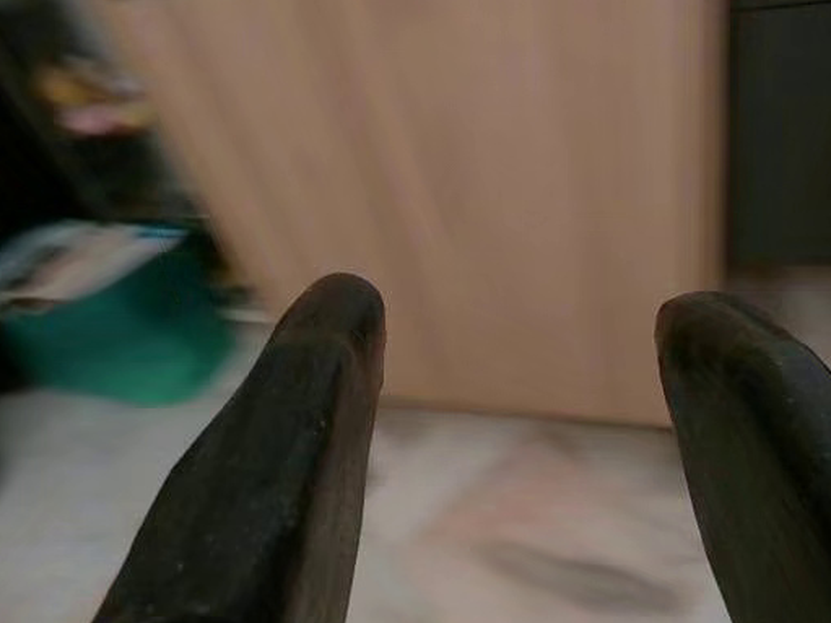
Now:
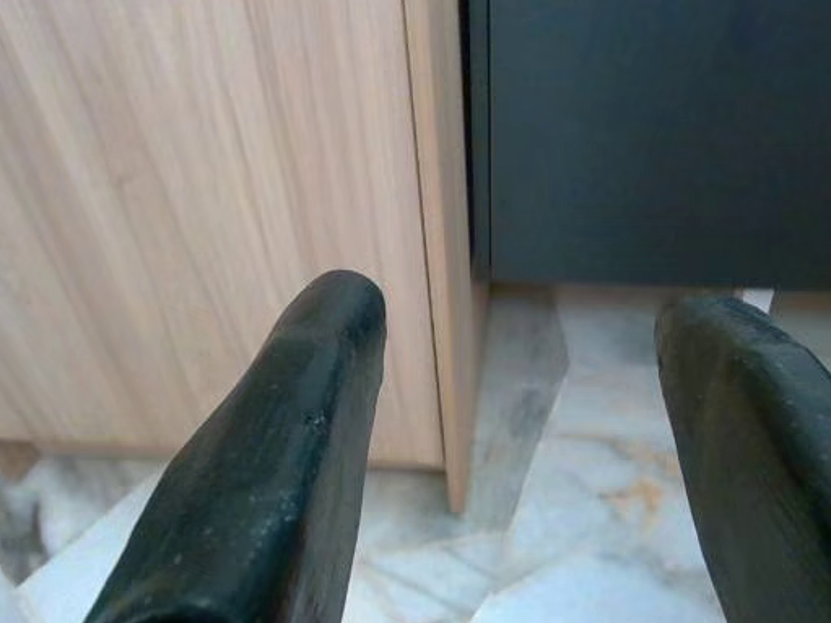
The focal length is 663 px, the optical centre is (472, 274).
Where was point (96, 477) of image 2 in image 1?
[397, 418]
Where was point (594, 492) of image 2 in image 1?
hidden
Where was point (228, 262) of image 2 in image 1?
[522, 264]
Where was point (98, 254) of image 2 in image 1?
[421, 257]
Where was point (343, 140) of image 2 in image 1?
[628, 171]
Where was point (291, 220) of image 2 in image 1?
[578, 232]
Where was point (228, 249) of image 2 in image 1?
[523, 254]
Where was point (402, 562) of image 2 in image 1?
[653, 505]
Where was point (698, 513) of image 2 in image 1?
on the gripper
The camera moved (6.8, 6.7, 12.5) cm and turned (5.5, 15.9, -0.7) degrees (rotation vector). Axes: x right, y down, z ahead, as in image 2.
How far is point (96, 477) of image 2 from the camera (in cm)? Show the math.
Same point in image 1: (397, 418)
Lens distortion: small
With the camera's turn undone = (397, 418) rotated by (-5.5, -15.9, 0.7) degrees = (192, 498)
Disparity in x = 192 - 96 = 96 px
Pixels from centre = 192 - 472 = -280 px
Depth = (focal length * move right - pixels from centre * move ahead) / disparity = (663 * 6.8 - (-280) * 12.5) / 96 = (4508.4 - (-3500)) / 96 = 8008.4 / 96 = 83.4 cm
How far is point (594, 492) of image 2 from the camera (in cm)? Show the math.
Same point in image 1: hidden, so can't triangulate
Depth by eye ≈ 79.2 cm
